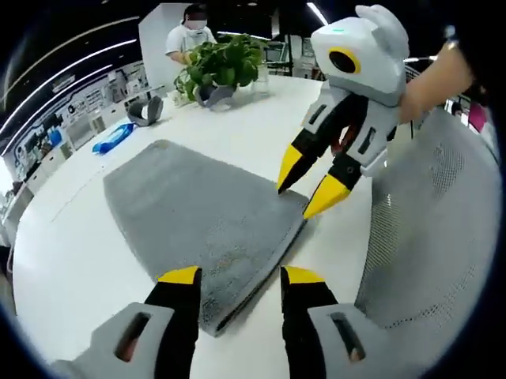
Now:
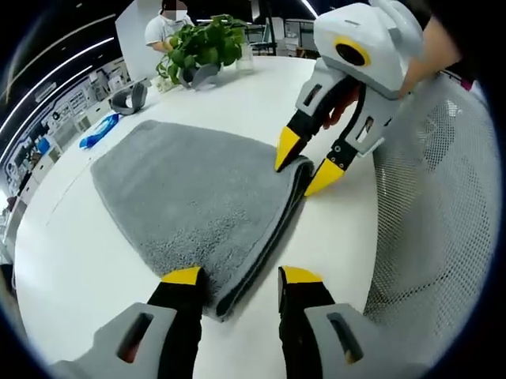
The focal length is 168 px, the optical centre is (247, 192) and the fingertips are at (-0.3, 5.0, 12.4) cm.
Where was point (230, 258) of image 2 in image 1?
[230, 286]
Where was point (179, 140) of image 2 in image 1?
[191, 165]
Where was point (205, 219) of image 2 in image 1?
[209, 248]
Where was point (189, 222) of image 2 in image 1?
[195, 248]
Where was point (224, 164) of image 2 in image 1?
[233, 198]
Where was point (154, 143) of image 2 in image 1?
[166, 164]
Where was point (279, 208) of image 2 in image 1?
[281, 243]
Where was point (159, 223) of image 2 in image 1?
[166, 245]
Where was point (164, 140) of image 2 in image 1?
[176, 164]
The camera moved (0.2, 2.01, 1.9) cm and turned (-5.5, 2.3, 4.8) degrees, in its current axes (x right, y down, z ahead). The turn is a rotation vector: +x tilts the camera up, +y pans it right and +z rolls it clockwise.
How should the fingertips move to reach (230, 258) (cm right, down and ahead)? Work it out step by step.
Match in image 1: (230, 286)
Lens distortion: too large to triangulate
Estimated depth ~ 11.7 cm
Right of the camera ~ -1.2 cm
Down from the camera ~ 4.9 cm
Offset = (right, down, depth) - fingertips = (-1.2, 4.9, 11.7) - (-0.3, 5.0, 12.4) = (-0.9, -0.1, -0.7) cm
If I closed now, would that point be between the fingertips? yes
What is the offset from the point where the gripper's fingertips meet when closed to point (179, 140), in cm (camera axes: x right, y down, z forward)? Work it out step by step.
Match in image 1: (191, 165)
Lens distortion: too large to triangulate
Estimated depth ~ 22.6 cm
Right of the camera ~ -10.0 cm
Down from the camera ~ -7.8 cm
Offset = (right, down, depth) - fingertips = (-10.0, -7.8, 22.6) - (-0.3, 5.0, 12.4) = (-9.7, -12.8, 10.2) cm
If I closed now, would that point be between the fingertips? no
